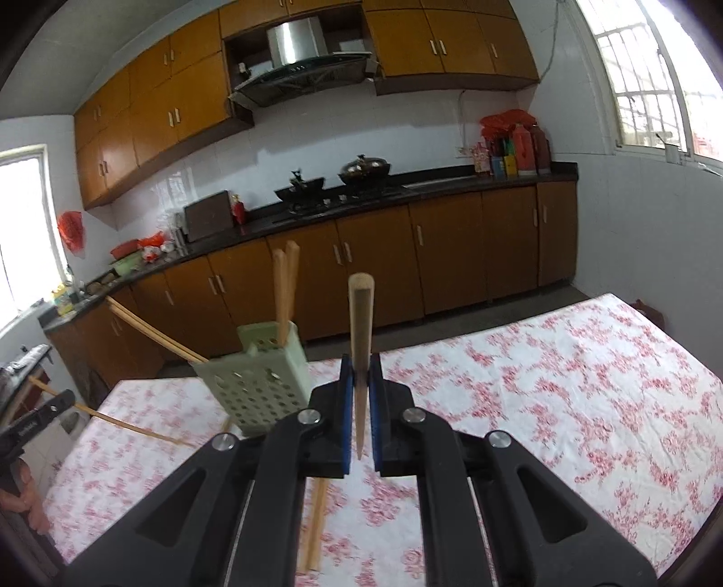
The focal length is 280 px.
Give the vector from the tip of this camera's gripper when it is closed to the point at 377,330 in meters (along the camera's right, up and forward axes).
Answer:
(0.107, -0.181, 1.569)

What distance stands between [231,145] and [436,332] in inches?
75.07

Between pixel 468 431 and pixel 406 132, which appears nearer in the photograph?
pixel 468 431

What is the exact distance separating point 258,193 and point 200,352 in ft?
3.942

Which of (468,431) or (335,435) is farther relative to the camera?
(468,431)

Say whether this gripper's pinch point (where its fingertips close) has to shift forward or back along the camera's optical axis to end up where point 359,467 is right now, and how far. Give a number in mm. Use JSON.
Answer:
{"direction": "forward", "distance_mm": 147}

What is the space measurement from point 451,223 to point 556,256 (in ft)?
2.622

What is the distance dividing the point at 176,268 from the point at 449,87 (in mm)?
2188

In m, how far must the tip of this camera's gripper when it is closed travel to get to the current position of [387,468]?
0.063

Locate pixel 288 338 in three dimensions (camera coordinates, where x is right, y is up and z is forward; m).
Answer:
(-0.074, -0.045, 0.274)

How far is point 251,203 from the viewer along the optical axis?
1839 millimetres

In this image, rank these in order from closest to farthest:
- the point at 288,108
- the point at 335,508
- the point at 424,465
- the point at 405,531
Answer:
the point at 424,465, the point at 405,531, the point at 335,508, the point at 288,108

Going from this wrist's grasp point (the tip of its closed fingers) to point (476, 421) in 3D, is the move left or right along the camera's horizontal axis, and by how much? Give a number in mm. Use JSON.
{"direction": "right", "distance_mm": 143}

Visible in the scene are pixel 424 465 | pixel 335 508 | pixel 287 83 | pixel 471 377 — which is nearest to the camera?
pixel 424 465

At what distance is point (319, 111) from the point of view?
1608 mm

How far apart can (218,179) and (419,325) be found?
1.765 m

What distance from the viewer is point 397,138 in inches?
66.91

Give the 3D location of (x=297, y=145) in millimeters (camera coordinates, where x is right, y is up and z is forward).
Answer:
(-440, 1037, 1698)

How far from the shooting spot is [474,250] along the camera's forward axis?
1.456m

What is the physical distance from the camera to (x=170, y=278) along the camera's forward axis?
1441mm

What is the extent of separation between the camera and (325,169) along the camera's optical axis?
1774 mm

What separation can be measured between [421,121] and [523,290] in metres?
1.348

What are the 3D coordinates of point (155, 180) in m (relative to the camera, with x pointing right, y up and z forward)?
(-1.710, 0.953, 1.707)

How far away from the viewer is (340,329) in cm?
162.9

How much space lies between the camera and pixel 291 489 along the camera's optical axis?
0.052 metres

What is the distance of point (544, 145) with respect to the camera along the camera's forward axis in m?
1.373

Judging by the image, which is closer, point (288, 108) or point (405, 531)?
point (405, 531)
